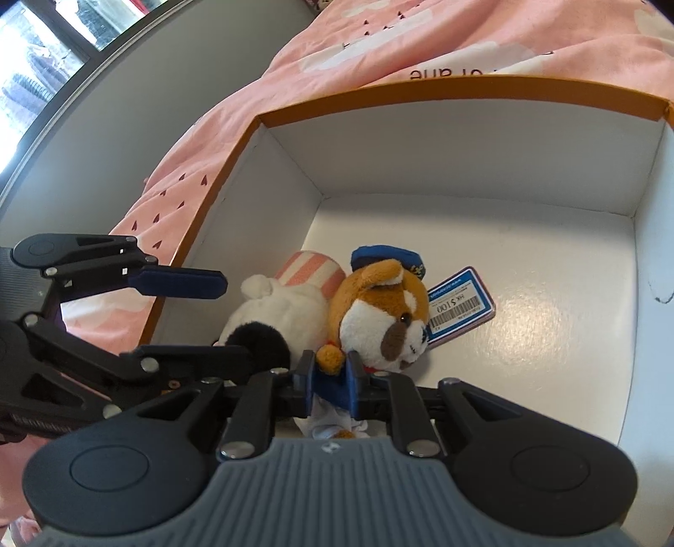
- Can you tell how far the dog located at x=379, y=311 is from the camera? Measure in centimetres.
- about 14.3 centimeters
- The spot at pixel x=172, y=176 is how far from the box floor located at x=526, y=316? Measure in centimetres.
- about 49.0 centimeters
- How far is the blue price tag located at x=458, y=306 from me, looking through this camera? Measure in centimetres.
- about 20.3 centimeters
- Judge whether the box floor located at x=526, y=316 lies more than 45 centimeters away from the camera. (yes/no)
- no
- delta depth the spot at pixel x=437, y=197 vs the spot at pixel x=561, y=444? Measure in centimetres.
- about 19.7 centimeters
